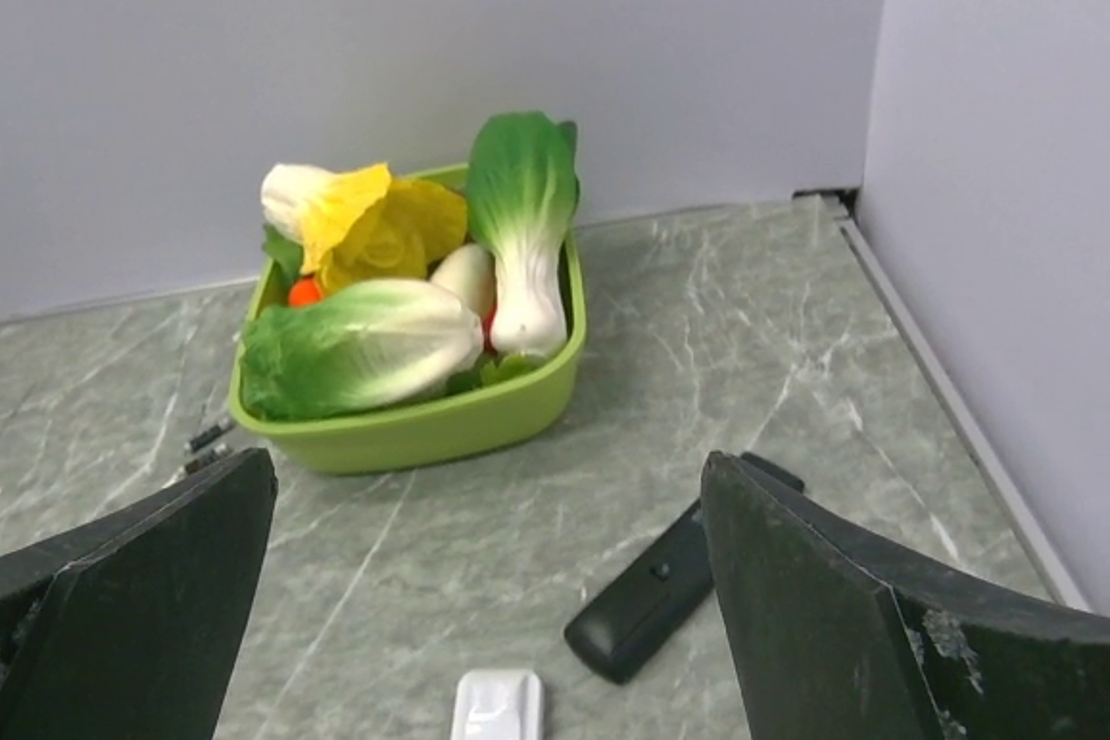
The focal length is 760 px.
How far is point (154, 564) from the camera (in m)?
0.102
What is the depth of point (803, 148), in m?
0.741
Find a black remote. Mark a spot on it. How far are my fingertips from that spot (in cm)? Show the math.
Where the fingertips would meet: at (482, 470), depth ≈ 14.9 cm
Black remote: at (634, 616), depth ≈ 43.8 cm
Forward = object depth - fingertip depth = 43.8 - 14.9 = 28.9 cm
Right of the fingertips ≈ 7.8 cm
Down from the fingertips ≈ 12.1 cm
Distance = sqrt(forward^2 + right^2 + down^2) = sqrt(28.9^2 + 7.8^2 + 12.1^2) = 32.3 cm
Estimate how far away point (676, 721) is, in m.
0.409
